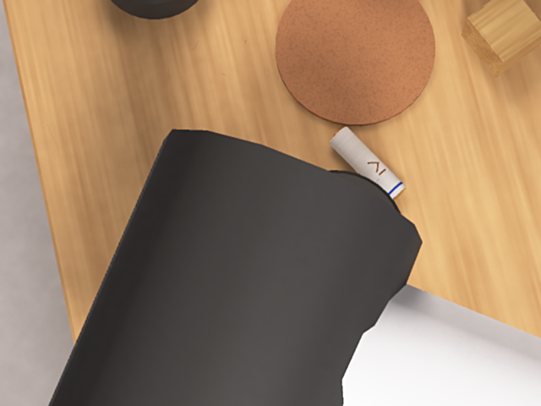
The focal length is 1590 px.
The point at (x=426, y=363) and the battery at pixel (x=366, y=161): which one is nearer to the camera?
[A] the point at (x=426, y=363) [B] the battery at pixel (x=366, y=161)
A
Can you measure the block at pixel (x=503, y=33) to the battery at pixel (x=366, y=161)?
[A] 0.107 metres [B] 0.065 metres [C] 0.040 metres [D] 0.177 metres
A
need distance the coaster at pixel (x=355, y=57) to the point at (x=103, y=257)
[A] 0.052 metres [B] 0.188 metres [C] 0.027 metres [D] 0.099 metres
B
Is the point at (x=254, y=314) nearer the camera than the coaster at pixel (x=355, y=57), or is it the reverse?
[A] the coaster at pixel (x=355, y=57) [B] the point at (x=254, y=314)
B
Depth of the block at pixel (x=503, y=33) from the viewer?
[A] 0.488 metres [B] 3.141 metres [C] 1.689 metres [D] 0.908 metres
D
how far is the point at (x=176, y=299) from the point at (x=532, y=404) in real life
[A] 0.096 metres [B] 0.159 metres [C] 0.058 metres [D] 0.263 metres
A
